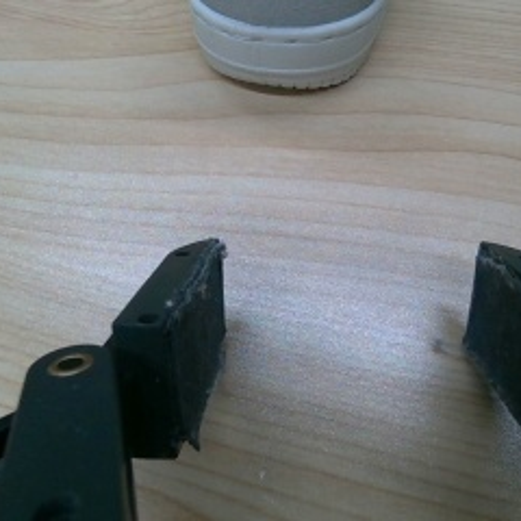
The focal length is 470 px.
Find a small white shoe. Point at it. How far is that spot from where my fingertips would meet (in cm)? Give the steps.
Where the fingertips would meet: pixel (346, 287), depth ≈ 11.2 cm
Small white shoe: pixel (291, 44), depth ≈ 13.0 cm
Ahead = object depth - fingertip depth = 13.0 - 11.2 = 1.8 cm
Right of the fingertips ≈ -1.4 cm
Down from the fingertips ≈ -6.6 cm
Total distance = sqrt(ahead^2 + right^2 + down^2) = sqrt(1.8^2 + (-1.4)^2 + (-6.6)^2) = 7.0 cm
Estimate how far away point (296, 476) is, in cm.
9.4
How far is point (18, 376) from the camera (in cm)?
10.3
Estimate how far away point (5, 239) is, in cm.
12.0
